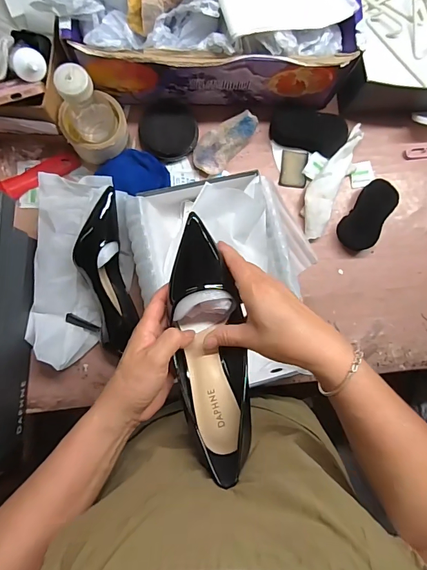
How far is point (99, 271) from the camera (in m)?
0.52
